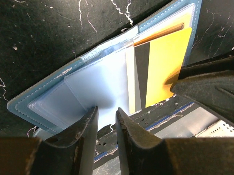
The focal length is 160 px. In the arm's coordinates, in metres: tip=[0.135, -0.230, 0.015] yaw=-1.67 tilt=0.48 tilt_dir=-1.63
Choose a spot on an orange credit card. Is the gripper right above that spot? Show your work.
Orange credit card: pixel (166, 69)
Going straight down, the gripper lands at: (104, 106)
Error right in the image ≈ 0.059 m
Error up in the image ≈ 0.029 m
Image right, in the arm's axes = (cos(yaw), sin(yaw)) = (cos(-1.67), sin(-1.67)) = (-0.099, -0.995)
Image up, in the arm's axes = (-sin(yaw), cos(yaw)) = (0.995, -0.099)
Move = error right · image right + error up · image up = 0.059 · (-0.099, -0.995) + 0.029 · (0.995, -0.099) = (0.023, -0.062) m
New position = tip + move = (0.135, -0.230) + (0.023, -0.062) = (0.158, -0.292) m
Distance to move = √(0.023² + (-0.062)²) = 0.066 m
Lined up (within 0.02 m)? 0.066 ≥ 0.02, so no
